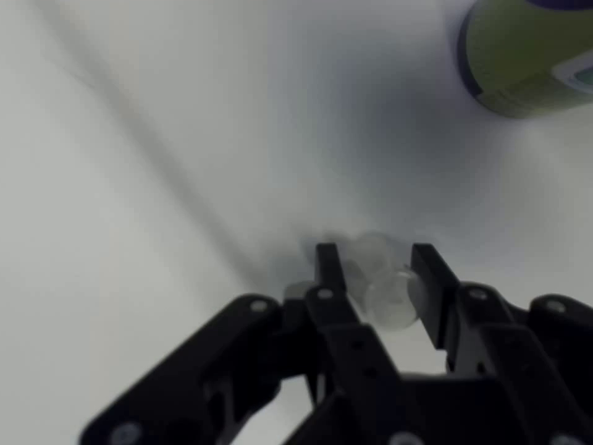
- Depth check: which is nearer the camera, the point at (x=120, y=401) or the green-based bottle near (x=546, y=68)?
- I'd say the point at (x=120, y=401).
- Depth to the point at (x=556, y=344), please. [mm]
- Roughly 116 mm.
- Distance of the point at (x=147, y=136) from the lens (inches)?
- The point at (x=147, y=136) sits about 7.5 in away.
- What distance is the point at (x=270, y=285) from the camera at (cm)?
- Roughly 19.7 cm.
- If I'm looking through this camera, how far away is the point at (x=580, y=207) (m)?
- 0.189 m.
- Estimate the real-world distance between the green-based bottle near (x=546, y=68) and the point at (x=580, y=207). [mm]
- About 86 mm.
